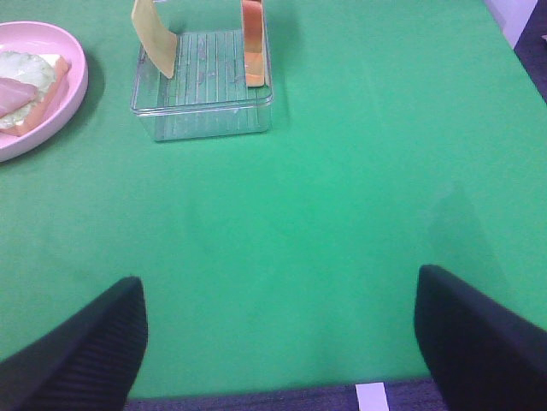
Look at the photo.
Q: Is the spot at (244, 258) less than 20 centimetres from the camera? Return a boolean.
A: False
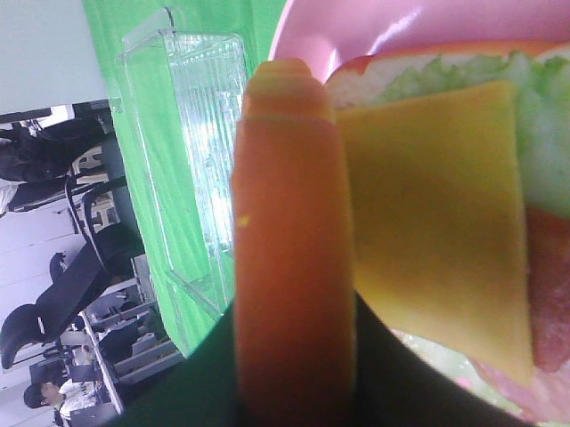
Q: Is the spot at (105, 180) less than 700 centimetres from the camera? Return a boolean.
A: True
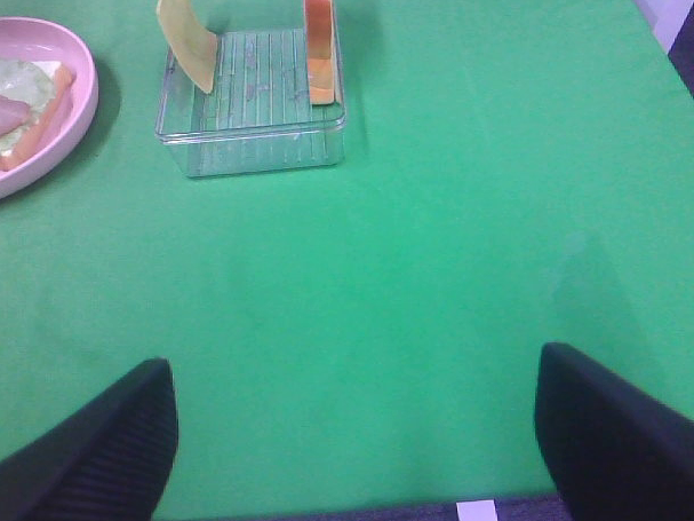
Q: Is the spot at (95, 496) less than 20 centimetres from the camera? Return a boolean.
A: True
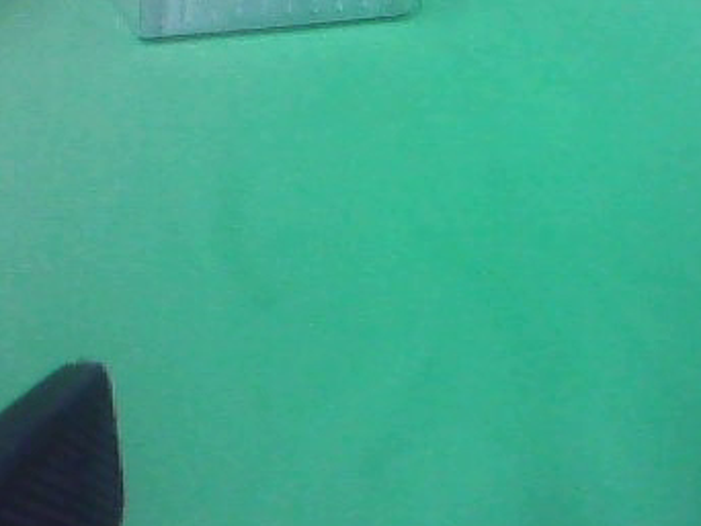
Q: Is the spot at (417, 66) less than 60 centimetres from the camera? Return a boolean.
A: True
